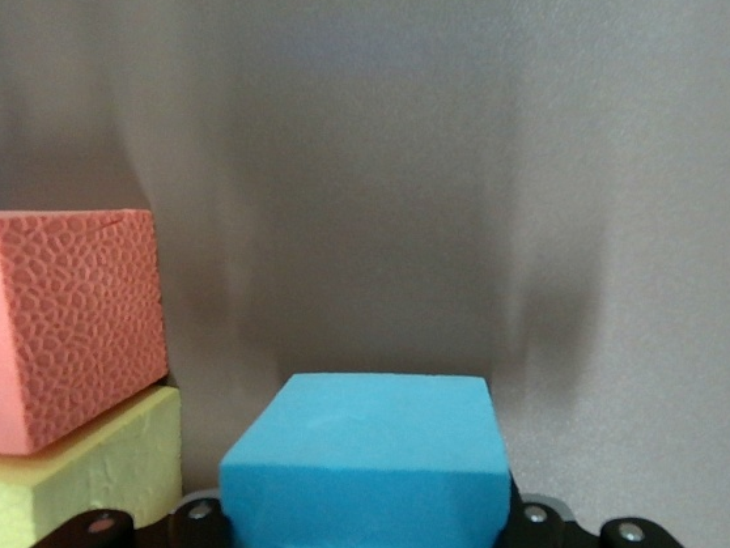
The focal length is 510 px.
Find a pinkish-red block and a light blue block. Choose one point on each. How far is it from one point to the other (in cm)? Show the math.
Pinkish-red block: pixel (79, 332), depth: about 13.9 cm
Light blue block: pixel (366, 485), depth: about 10.7 cm
Offset in the image plane: about 8.8 cm
Depth offset = 13.9 - 10.7 = 3.2 cm
Distance = sqrt(offset in the image plane^2 + depth offset^2) = sqrt(8.8^2 + 3.2^2) = 9.4 cm
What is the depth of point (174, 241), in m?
0.172
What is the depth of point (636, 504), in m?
0.168
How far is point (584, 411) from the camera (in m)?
0.164
